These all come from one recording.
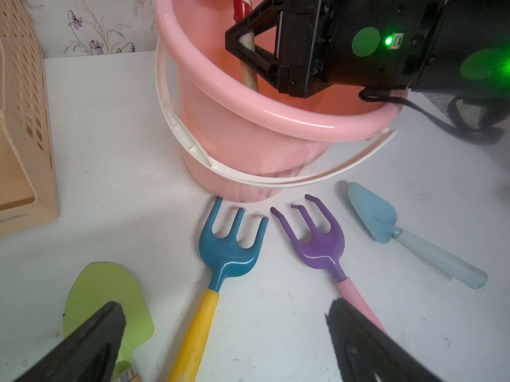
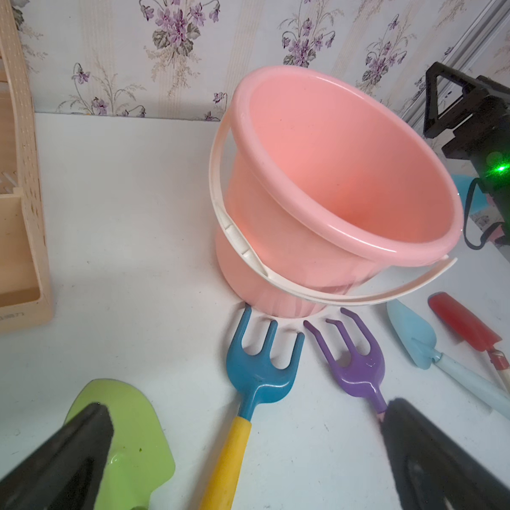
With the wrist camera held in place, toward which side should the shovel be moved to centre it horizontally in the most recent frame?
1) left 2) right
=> 1
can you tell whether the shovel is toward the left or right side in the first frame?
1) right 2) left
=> 1
